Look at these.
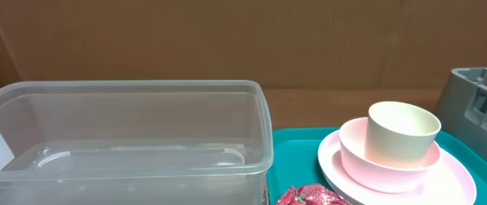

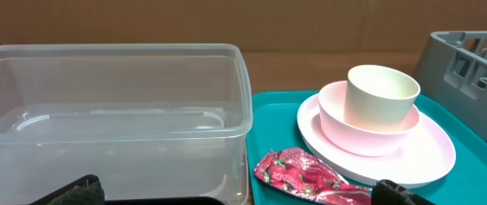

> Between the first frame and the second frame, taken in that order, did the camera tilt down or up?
down
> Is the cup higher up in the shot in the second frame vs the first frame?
yes
